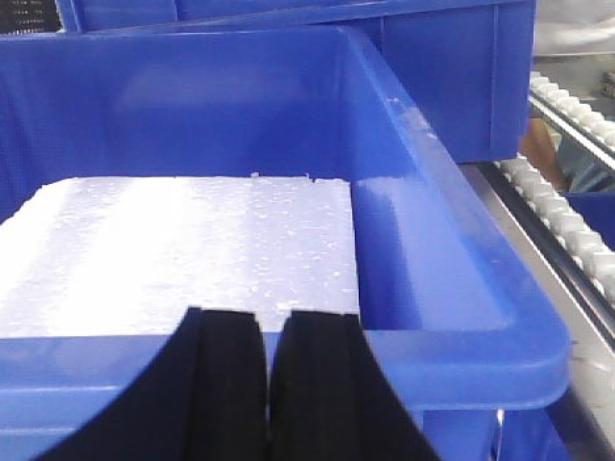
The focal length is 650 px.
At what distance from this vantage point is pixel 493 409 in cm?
17.0

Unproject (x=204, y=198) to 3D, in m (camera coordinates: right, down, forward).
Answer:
(-0.076, -0.023, 0.475)

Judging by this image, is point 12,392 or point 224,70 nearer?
point 12,392

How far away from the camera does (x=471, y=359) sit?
6.46 inches

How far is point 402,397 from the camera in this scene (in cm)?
16.4

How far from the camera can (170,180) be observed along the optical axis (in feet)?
1.667

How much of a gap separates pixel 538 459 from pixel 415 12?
512 mm

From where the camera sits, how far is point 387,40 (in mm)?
618

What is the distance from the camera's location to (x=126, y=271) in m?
0.382

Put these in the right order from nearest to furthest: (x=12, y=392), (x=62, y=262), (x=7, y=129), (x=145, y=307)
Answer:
(x=12, y=392), (x=145, y=307), (x=62, y=262), (x=7, y=129)

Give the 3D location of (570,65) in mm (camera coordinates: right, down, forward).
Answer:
(445, -282, 1144)

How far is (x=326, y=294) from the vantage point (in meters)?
0.362

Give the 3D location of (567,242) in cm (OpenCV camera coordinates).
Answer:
(22.6, 1.0, 59.3)

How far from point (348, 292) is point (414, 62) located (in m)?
0.337

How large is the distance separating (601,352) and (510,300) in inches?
9.70

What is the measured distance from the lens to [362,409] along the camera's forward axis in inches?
3.69

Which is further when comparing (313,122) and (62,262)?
(313,122)

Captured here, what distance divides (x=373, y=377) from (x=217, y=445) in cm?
2.8

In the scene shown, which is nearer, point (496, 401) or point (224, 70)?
point (496, 401)

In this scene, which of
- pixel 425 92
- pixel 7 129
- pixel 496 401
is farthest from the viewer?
pixel 425 92

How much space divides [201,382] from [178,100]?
20.66 inches

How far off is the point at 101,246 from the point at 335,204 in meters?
0.164

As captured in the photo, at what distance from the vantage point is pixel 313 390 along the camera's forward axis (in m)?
0.095
